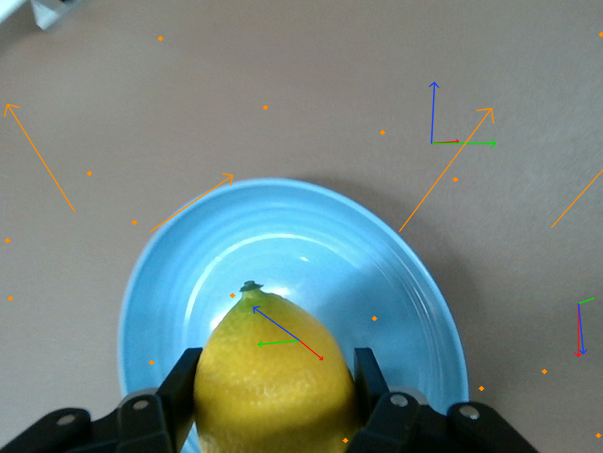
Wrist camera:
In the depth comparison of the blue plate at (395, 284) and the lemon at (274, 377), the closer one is the lemon.
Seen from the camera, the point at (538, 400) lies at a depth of 16.2 cm.
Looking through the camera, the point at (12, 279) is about 29.6 cm away.
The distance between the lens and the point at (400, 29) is 18.5 cm.
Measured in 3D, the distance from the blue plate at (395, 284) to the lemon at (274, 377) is 8.2 cm.
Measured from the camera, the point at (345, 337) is 18.9 cm away.
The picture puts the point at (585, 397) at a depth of 15.6 cm.
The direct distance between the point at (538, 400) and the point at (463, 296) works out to 5.4 cm.
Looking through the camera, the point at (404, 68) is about 18.5 cm away.
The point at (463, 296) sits 17.3 cm from the camera.
